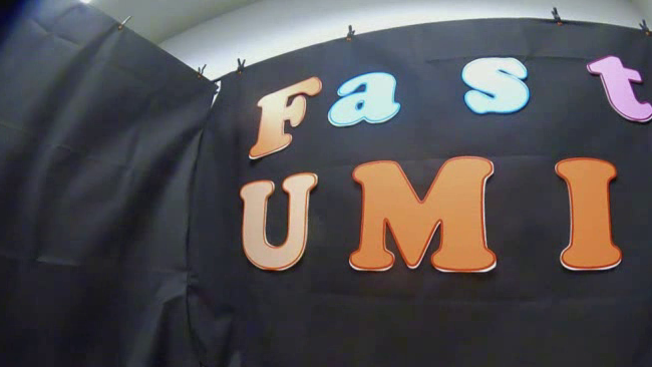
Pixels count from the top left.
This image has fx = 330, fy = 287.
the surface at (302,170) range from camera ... 1.0 metres.
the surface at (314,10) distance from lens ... 1.6 metres.
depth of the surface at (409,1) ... 1.3 metres.
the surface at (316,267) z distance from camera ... 0.9 metres.
